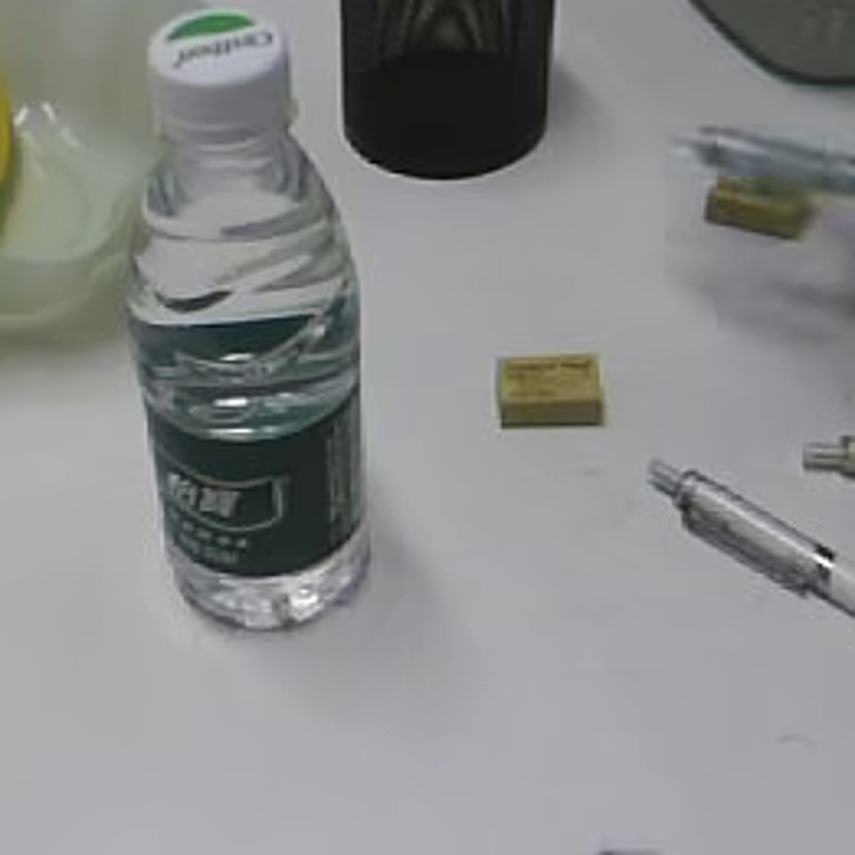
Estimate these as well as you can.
To help a person at the camera spot the silver pen seen at x=722, y=515, should I tell them it's left or right of the bottle seen at x=240, y=270?
Right
If this photo were rotated 180 degrees, would the bottle seen at x=240, y=270 end up left of centre?
No
With y measured upward from the image's bottom edge, is the y of the bottle seen at x=240, y=270 less than the y of the silver pen seen at x=722, y=515?
No
Would the silver pen seen at x=722, y=515 be right of centre in a horizontally flipped copy of this image?
No
